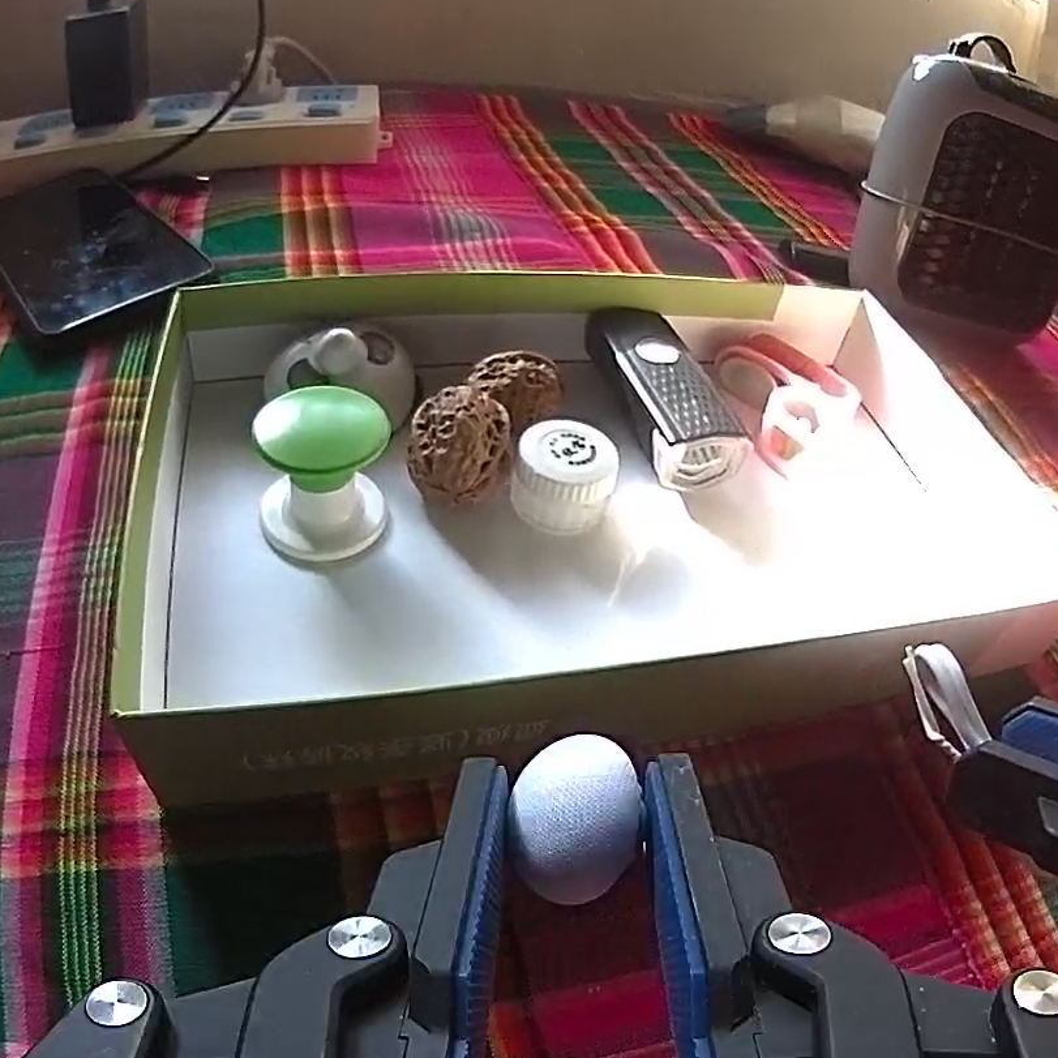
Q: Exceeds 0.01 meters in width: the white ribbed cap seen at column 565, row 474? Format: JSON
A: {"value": true}
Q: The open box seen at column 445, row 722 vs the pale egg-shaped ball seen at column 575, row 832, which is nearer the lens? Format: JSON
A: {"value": "pale egg-shaped ball"}
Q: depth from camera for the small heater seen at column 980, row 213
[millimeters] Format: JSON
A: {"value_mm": 292}
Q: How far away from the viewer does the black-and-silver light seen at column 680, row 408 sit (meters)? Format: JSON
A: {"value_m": 0.223}
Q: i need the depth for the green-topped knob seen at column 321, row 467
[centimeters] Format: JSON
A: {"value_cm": 17.2}
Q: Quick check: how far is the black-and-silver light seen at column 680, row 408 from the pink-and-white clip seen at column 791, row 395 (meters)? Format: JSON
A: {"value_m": 0.048}
